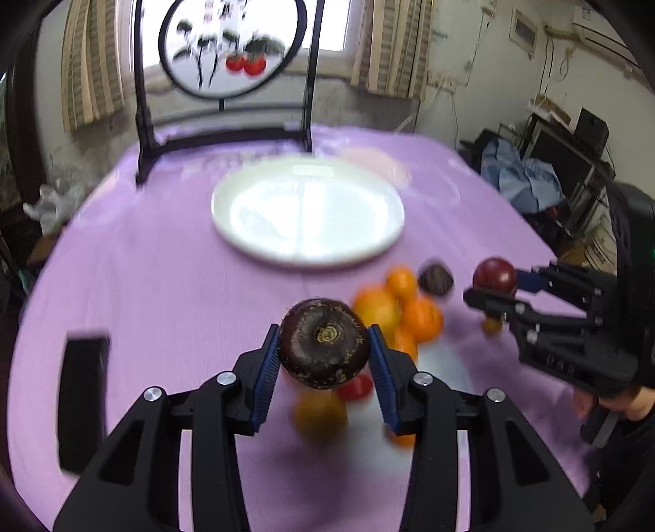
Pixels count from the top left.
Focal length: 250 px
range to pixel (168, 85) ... 69.0 centimetres
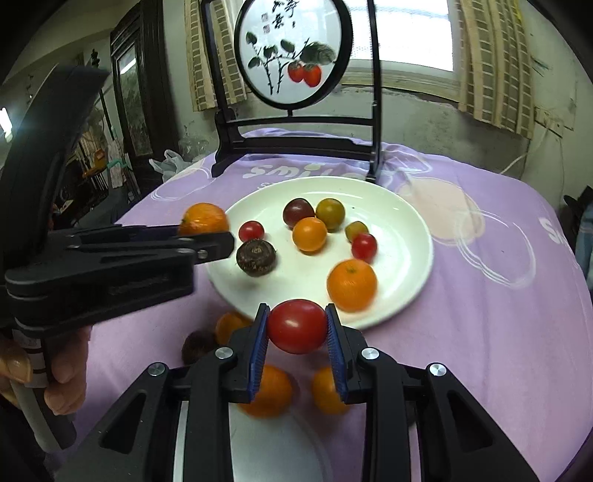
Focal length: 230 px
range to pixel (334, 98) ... 84.8 centimetres
